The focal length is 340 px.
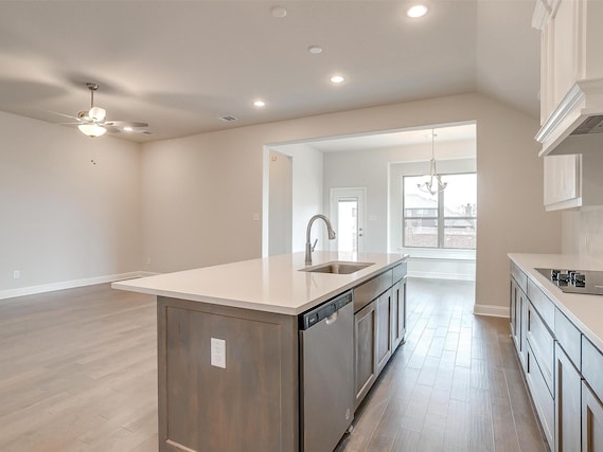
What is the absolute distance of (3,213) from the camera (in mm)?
5344

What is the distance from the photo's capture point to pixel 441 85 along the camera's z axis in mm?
4095

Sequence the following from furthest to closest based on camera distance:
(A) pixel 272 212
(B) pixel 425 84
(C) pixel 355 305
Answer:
(A) pixel 272 212, (B) pixel 425 84, (C) pixel 355 305

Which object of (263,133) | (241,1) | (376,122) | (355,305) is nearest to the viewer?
(355,305)

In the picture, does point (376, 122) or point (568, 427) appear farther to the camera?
point (376, 122)

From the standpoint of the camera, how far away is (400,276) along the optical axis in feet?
9.93

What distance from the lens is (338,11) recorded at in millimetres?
2699

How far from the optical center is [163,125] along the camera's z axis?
19.7ft

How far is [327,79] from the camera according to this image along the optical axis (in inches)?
158

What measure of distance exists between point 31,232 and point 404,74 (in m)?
6.13

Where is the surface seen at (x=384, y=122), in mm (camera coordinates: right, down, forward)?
(1194, -1494, 4868)

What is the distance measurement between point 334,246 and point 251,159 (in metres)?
3.36

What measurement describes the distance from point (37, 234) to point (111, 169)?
177 cm

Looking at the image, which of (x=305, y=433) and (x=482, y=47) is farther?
(x=482, y=47)

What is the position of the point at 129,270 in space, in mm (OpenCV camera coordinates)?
(-3598, 936, 7269)

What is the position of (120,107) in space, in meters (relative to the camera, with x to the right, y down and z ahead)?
(-2.65, -1.74, 5.07)

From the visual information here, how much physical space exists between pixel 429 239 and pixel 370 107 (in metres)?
3.88

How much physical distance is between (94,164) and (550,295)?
23.8 ft

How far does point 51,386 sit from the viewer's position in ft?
8.28

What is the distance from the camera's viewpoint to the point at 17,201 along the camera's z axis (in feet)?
18.0

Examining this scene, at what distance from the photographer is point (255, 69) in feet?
12.4

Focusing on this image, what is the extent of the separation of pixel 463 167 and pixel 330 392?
266 inches

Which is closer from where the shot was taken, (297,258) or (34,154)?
(297,258)
